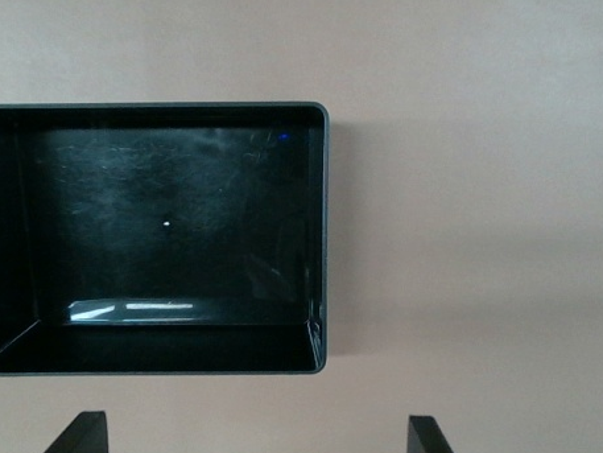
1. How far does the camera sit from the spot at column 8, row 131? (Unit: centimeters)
I'd say 49.8 cm.
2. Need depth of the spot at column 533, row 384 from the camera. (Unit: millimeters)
Its depth is about 562 mm.
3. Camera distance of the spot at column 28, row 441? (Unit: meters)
Around 0.566 m.
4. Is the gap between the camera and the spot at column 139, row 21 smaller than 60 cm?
Yes
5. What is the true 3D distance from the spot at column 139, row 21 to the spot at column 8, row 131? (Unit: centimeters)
That's roughly 16.8 cm.
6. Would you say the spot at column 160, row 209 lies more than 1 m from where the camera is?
No
